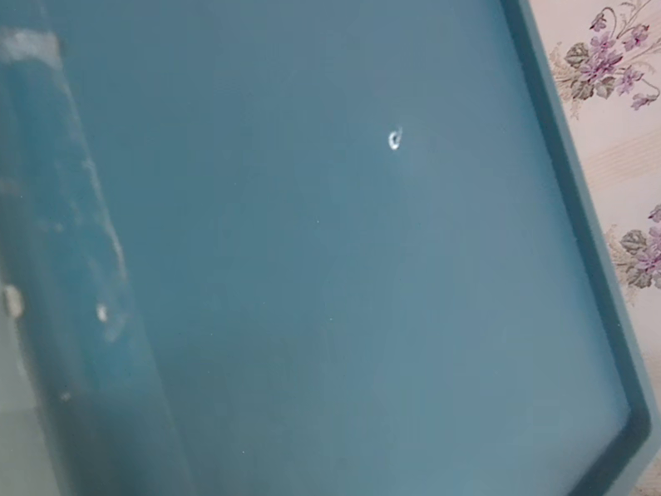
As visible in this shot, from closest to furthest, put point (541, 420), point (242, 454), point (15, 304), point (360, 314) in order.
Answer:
point (15, 304)
point (242, 454)
point (360, 314)
point (541, 420)

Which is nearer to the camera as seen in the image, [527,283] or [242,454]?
[242,454]

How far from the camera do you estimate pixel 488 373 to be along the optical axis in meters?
0.149

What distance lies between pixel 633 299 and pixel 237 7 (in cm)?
72.4

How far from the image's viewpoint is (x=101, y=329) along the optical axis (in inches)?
2.45

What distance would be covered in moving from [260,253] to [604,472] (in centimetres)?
13.4

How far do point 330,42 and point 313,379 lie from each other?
0.233ft

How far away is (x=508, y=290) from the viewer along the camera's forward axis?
6.64 inches

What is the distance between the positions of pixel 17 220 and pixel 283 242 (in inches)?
2.05

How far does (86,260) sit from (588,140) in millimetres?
778

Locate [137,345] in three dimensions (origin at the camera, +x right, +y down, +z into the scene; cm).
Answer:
(-2.4, 1.1, 6.5)

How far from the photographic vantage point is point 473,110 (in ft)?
0.587

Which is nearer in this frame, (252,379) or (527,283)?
(252,379)

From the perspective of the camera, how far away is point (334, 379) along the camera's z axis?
0.106 metres

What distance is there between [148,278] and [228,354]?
0.059 feet

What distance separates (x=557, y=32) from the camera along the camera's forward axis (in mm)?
786

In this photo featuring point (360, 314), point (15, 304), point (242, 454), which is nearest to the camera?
point (15, 304)

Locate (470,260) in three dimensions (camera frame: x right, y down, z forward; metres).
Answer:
(0.034, 0.004, 0.157)

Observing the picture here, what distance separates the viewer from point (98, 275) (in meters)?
0.064

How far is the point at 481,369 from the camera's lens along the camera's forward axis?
0.147 meters

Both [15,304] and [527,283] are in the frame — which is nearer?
[15,304]

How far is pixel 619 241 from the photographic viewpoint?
2.436 ft

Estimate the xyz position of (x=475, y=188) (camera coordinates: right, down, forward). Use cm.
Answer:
(3.7, -1.4, 16.9)
